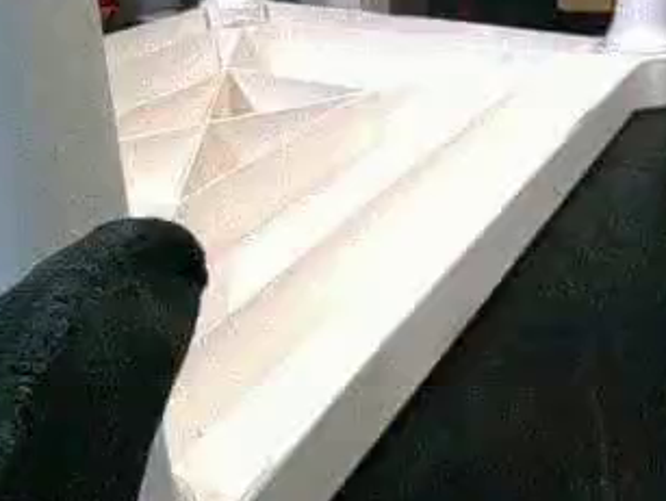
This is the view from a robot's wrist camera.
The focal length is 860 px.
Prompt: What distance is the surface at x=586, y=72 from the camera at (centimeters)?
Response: Approximately 49.9cm

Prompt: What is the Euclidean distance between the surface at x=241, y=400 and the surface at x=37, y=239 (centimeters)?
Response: Approximately 12.7cm

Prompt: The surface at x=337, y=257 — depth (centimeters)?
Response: Approximately 30.8cm

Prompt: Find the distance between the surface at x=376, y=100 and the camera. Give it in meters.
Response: Approximately 0.477m

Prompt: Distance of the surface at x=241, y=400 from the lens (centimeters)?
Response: Approximately 25.3cm

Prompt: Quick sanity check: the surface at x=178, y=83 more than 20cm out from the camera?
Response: Yes

